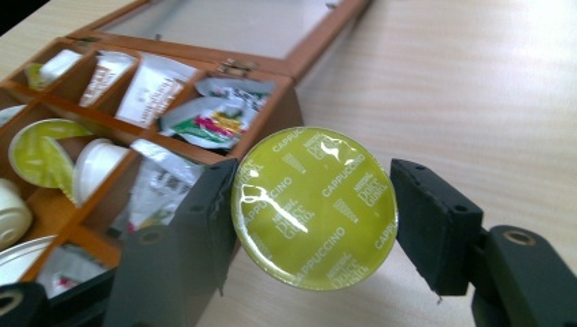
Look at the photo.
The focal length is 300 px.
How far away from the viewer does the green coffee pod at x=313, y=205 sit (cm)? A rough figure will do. 8 cm
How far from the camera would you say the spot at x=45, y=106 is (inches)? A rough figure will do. 9 in
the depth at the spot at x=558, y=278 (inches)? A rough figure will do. 2 in
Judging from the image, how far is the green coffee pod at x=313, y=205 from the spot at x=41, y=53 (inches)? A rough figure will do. 13 in
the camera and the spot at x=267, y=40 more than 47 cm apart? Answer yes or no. no
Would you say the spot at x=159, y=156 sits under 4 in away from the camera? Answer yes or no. no
